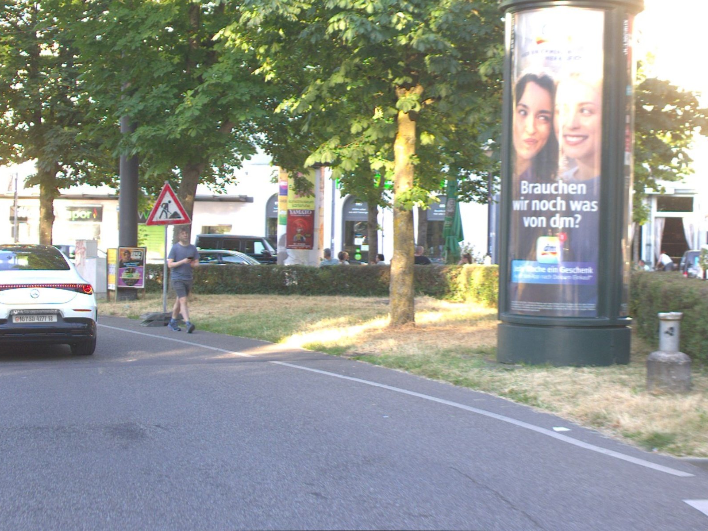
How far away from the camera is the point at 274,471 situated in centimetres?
1004

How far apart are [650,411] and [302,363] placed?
7372mm

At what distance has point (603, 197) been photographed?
55.1 feet

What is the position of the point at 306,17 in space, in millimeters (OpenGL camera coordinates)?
(-592, 3056, -18827)

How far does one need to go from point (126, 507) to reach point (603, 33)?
9.76 metres

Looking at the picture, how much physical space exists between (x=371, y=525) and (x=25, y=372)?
10.3 meters

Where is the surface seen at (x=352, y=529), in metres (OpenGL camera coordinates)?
(-0.01, -1.41, -8.14)

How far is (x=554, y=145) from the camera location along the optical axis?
16.9 metres

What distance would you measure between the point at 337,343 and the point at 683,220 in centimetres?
4608

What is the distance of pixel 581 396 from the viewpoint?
13797mm

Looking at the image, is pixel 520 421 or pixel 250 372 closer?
pixel 520 421

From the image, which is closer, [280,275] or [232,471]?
[232,471]

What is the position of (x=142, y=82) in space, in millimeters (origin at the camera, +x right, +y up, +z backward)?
(-4406, 3788, -31619)

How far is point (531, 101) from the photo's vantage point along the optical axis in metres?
17.1

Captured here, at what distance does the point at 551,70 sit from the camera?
16.9 metres

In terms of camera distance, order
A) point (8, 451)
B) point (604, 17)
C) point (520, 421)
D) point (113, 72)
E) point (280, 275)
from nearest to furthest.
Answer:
point (8, 451), point (520, 421), point (604, 17), point (113, 72), point (280, 275)

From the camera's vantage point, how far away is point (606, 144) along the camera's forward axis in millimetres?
16783

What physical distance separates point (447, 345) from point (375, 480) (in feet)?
32.9

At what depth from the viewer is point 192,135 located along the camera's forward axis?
2873cm

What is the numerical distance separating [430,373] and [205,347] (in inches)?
217

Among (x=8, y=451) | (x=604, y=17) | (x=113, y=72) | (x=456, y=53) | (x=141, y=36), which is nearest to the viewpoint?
(x=8, y=451)

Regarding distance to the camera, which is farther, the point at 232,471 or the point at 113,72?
the point at 113,72

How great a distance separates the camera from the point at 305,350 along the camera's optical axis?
20803mm
